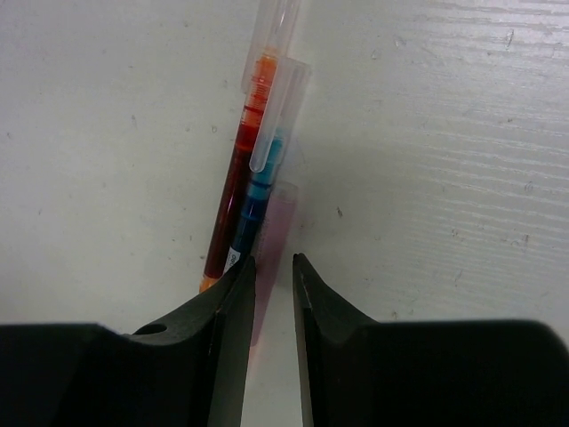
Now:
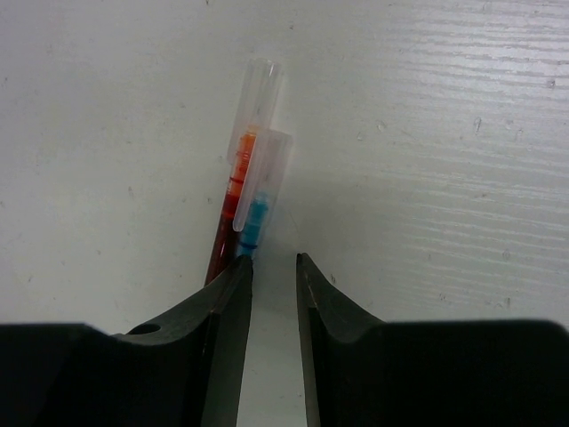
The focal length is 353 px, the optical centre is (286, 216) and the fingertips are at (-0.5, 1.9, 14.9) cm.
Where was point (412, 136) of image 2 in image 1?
[432, 53]
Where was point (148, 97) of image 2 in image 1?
[150, 15]
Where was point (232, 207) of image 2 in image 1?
[246, 139]
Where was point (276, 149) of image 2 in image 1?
[292, 80]
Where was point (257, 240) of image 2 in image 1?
[270, 178]
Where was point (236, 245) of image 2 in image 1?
[247, 182]
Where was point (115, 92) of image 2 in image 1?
[115, 10]
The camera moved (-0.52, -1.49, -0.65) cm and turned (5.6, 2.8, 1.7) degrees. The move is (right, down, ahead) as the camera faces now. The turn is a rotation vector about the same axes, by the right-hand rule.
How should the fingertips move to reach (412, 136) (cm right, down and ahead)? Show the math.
Same point in image 1: (432, 53)
Lens distortion: small
Corrected for the turn = (432, 53) rotated by (-5.6, -2.8, -1.7) degrees = (403, 92)
Disparity in y = 92 − 136 = -44 px
Pixels from centre = 92 − 216 = -124 px
Depth = (focal length × move down − pixels from centre × move ahead) / disparity = (353 × (-1.49) − (-124) × (-0.65)) / (-44) = (-525.97 − 80.6) / (-44) = -606.57 / (-44) = 13.8 cm
Right of the camera = (x − centre x) × depth / focal length = (412 − 286) × 13.8 / 353 = 4.9 cm
Down from the camera = (y − centre y) × depth / focal length = (136 − 216) × 13.8 / 353 = -3.1 cm
Offset = (right, down, depth) − fingertips = (4.9, -3.1, 13.8) − (-0.5, 1.9, 14.9) = (5.4, -5.0, -1.1) cm
If I closed now, would that point be between the fingertips? no
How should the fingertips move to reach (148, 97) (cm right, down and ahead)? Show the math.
Same point in image 1: (150, 15)
Lens distortion: small
Corrected for the turn = (150, 15) rotated by (-5.6, -2.8, -1.7) degrees = (132, 59)
Disparity in y = 59 − 97 = -38 px
Pixels from centre = 59 − 216 = -157 px
Depth = (focal length × move down − pixels from centre × move ahead) / disparity = (353 × (-1.49) − (-157) × (-0.65)) / (-38) = (-525.97 − 102.05) / (-38) = -628.02 / (-38) = 16.5 cm
Right of the camera = (x − centre x) × depth / focal length = (148 − 286) × 16.5 / 353 = -6.5 cm
Down from the camera = (y − centre y) × depth / focal length = (97 − 216) × 16.5 / 353 = -5.6 cm
Offset = (right, down, depth) − fingertips = (-6.5, -5.6, 16.5) − (-0.5, 1.9, 14.9) = (-6.0, -7.5, 1.6) cm
If I closed now, would that point be between the fingertips? no
